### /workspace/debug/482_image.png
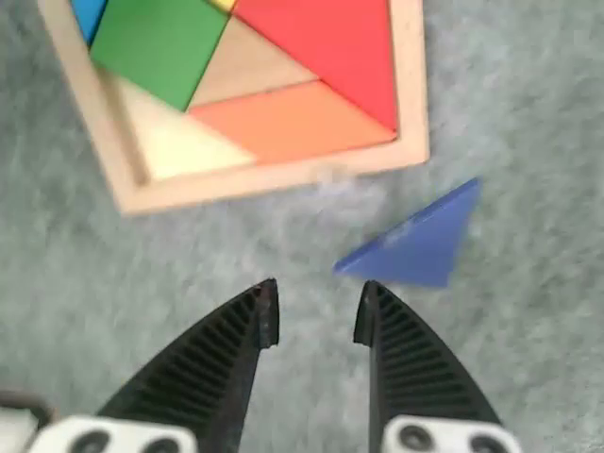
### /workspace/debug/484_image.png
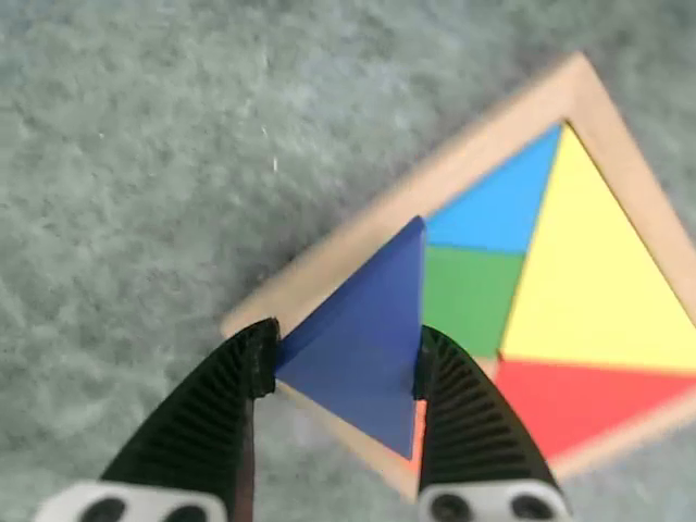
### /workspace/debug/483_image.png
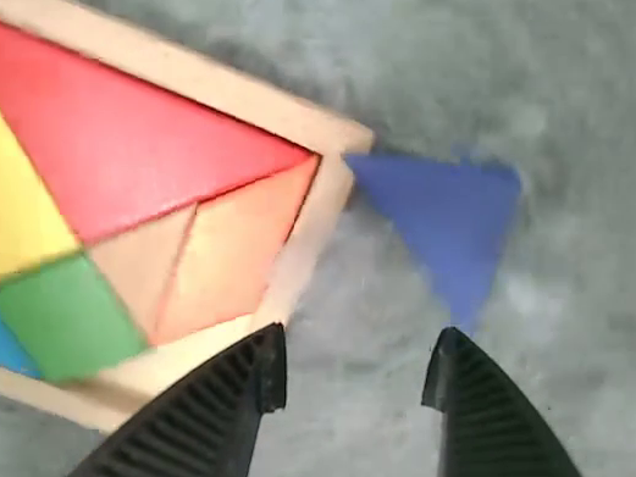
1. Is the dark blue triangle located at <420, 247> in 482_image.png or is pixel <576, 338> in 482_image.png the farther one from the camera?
Pixel <576, 338> in 482_image.png, it's more distant.
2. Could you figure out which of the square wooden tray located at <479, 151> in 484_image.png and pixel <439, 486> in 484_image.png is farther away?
The square wooden tray located at <479, 151> in 484_image.png is the farther one.
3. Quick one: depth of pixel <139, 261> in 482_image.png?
I'd say 7.5 inches.
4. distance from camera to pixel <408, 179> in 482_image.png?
I'd say 6.8 inches.
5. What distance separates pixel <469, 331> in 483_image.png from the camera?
The depth is 6.5 inches.
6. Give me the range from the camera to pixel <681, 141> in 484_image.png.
It's roughly 5.1 inches from the lens.
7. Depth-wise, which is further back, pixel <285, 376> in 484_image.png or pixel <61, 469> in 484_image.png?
Pixel <61, 469> in 484_image.png lies farther out.
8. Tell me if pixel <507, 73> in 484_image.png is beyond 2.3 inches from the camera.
Yes.
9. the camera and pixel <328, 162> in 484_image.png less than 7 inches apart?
Yes.
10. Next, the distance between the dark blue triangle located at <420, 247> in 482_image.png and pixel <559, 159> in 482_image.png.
Around 2.5 inches, point to point.
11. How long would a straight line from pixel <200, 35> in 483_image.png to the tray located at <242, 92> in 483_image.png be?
The distance is about 0.8 inches.
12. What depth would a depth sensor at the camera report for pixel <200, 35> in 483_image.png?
Around 5.5 inches.
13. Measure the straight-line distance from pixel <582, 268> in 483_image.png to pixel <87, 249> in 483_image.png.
roughly 5.5 inches
